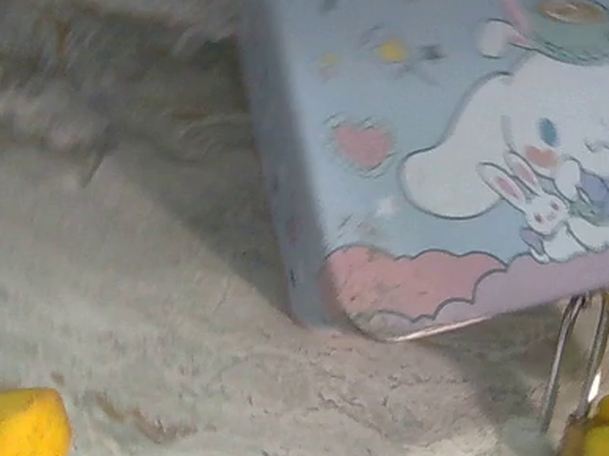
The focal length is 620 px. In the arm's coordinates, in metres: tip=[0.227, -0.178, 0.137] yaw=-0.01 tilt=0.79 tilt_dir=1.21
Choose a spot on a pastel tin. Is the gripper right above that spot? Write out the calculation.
Pastel tin: at (518, 85)
Going straight down, the gripper lands at: (251, 389)
Offset right in the image ≈ 0.060 m
Offset up in the image ≈ 0.085 m
Image right, in the arm's axes = (cos(yaw), sin(yaw)) = (cos(-0.01), sin(-0.01)) = (1.000, -0.010)
Image up, in the arm's axes = (-sin(yaw), cos(yaw)) = (0.010, 1.000)
Move = offset right × image right + offset up × image up = 0.060 × (1.000, -0.010) + 0.085 × (0.010, 1.000) = (0.061, 0.084) m
New position = tip + move = (0.227, -0.178) + (0.061, 0.084) = (0.288, -0.094) m
Distance to move = √(0.061² + 0.084²) = 0.104 m
Lined up (within 0.02 m)? 0.104 ≥ 0.02, so no
